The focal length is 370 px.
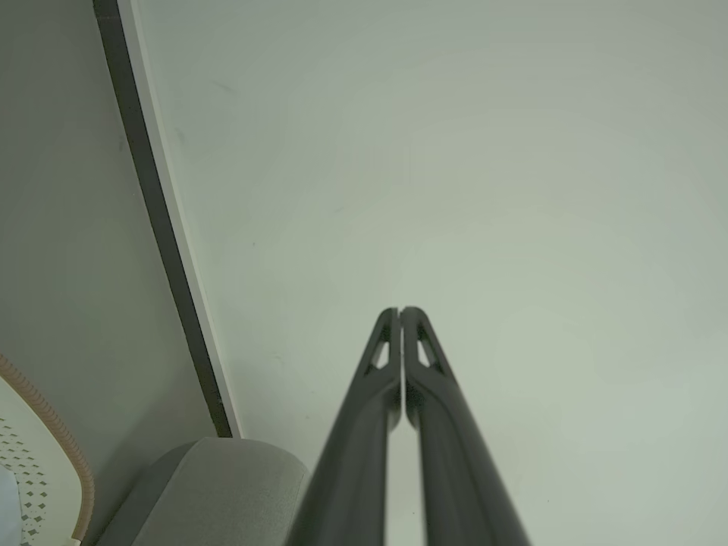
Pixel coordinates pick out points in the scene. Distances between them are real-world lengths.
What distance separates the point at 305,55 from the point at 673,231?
29.01 inches

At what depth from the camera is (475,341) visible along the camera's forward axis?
80.9 cm

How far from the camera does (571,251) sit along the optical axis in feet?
2.287

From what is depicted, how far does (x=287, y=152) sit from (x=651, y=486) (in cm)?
132.1

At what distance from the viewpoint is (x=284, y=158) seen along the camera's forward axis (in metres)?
0.680

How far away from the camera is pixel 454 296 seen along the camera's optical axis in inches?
30.19

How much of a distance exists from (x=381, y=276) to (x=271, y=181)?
0.909 feet

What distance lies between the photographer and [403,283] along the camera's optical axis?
764 millimetres

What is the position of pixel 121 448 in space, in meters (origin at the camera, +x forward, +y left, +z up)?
(0.677, 0.441, -0.321)

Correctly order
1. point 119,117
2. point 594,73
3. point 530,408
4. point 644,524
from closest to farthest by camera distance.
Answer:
point 594,73 → point 119,117 → point 530,408 → point 644,524

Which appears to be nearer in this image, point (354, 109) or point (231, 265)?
point (354, 109)

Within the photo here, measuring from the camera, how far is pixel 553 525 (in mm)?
1074

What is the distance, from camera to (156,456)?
774 mm

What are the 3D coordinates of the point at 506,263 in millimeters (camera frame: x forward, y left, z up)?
(721, -288, 20)

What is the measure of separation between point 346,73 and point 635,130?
1.619ft

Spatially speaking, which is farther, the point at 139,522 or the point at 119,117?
the point at 119,117

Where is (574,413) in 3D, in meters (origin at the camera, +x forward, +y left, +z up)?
(0.872, -0.532, -0.356)

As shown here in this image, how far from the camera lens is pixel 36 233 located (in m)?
0.525

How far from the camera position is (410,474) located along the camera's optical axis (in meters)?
1.003

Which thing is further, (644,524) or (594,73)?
(644,524)

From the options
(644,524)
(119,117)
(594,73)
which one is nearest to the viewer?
(594,73)

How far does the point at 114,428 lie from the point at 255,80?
0.652m

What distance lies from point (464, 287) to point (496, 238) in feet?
0.392
